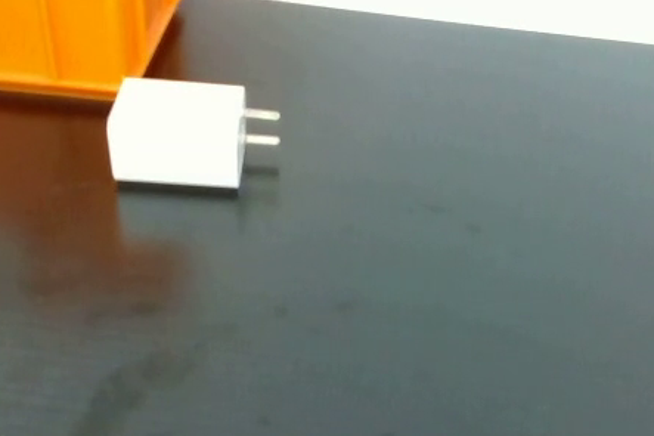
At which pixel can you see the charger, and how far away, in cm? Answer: (176, 135), 37 cm
